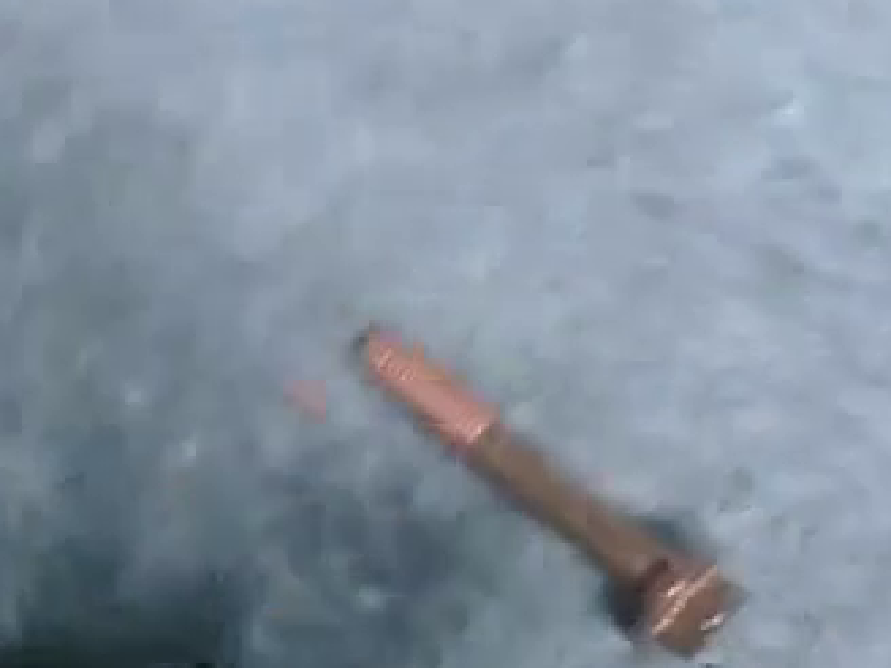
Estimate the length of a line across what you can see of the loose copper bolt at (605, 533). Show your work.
Real span ≈ 7.0 cm
Endpoints: (410, 345), (711, 636)
Span in the image = √((711 - 410)² + (636 - 345)²) = 419 px
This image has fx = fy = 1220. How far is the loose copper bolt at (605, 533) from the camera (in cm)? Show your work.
Depth = focal length × real span / span in the image = 1220 × 7.0 / 419 = 20.4 cm
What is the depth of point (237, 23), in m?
0.247
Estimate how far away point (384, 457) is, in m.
0.204
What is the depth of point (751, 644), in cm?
19.0
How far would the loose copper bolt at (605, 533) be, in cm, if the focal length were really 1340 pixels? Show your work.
Depth = focal length × real span / span in the image = 1340 × 7.0 / 419 = 22.4 cm
